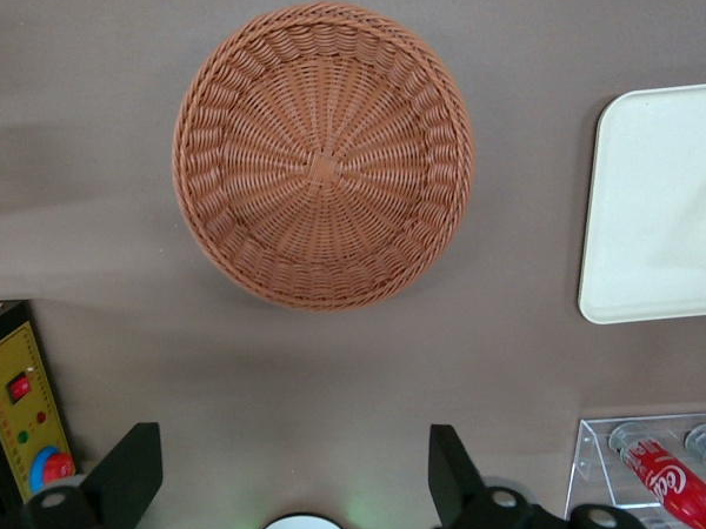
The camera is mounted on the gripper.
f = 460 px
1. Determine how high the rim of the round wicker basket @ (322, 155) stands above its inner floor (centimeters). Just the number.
4.7
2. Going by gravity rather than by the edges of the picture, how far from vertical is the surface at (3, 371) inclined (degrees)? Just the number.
1
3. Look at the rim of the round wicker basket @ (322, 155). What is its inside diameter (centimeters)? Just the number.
27.3
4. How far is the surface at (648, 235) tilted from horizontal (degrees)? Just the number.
1
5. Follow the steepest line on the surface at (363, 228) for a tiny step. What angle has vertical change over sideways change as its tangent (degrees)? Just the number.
3
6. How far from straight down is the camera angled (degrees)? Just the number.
18
